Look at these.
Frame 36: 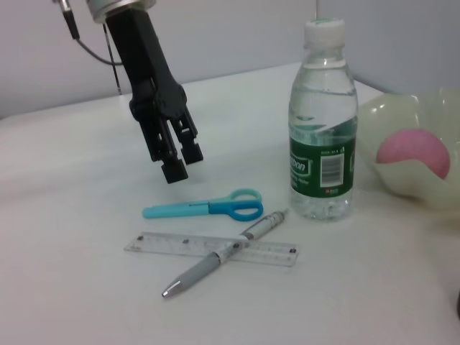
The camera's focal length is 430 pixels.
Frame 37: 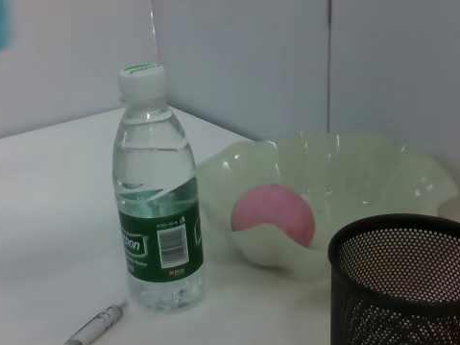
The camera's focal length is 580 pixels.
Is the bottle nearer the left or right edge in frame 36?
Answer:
right
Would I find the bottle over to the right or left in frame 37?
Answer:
left
